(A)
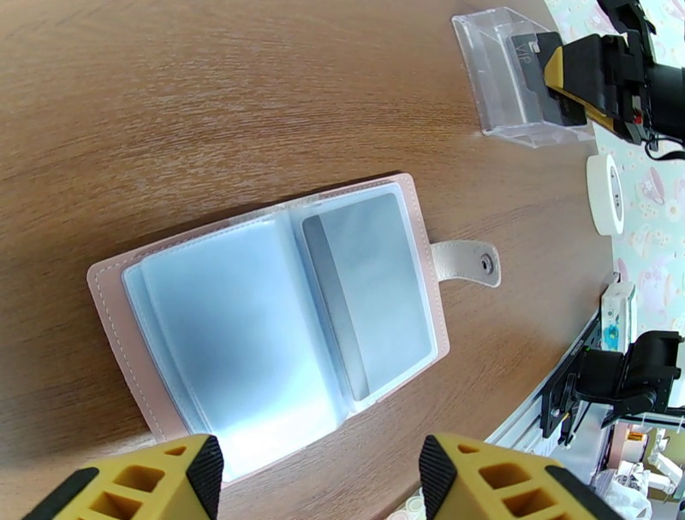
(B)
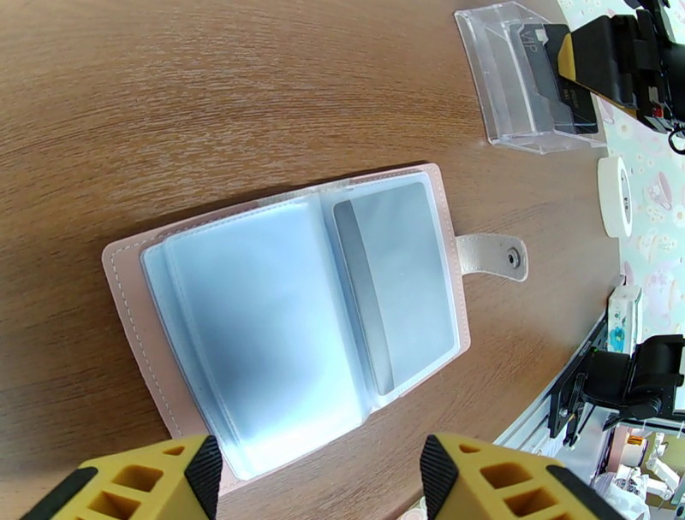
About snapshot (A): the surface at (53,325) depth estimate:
3.9 inches
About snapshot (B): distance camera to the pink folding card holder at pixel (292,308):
4.9 inches
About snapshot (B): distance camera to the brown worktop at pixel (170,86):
4.3 inches
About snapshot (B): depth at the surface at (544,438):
11.0 inches
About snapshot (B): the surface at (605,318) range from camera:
15.1 inches
